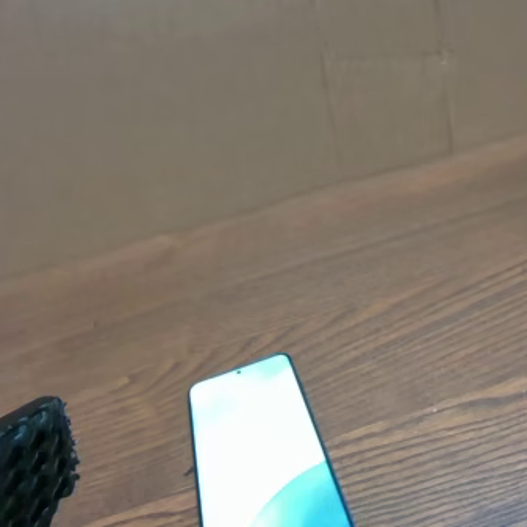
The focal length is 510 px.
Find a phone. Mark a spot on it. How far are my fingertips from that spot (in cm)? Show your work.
Where the fingertips would meet: at (315, 426), depth ≈ 9.5 cm
Phone: at (268, 487), depth ≈ 27.4 cm
Ahead = object depth − fingertip depth = 27.4 − 9.5 = 17.9 cm
Right of the fingertips ≈ -2.8 cm
Down from the fingertips ≈ 9.7 cm
Distance = √(ahead² + right² + down²) = √(17.9² + (-2.8)² + 9.7²) = 20.6 cm
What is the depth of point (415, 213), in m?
0.532
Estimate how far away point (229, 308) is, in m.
0.445
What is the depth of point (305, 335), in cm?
39.3
